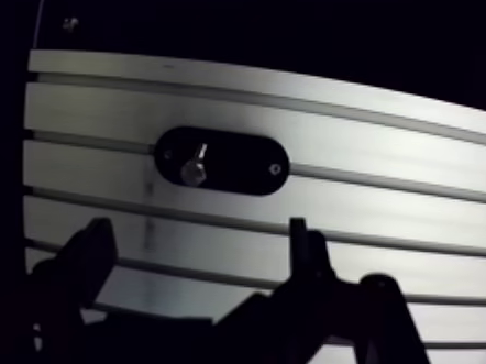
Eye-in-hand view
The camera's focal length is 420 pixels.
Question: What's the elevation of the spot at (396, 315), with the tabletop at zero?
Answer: It's 23.0 centimetres up.

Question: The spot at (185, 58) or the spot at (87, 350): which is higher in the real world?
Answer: It's the spot at (87, 350).

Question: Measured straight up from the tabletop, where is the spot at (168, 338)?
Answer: It's 24.0 centimetres up.

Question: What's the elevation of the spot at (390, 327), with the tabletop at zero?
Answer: It's 23.5 centimetres up.

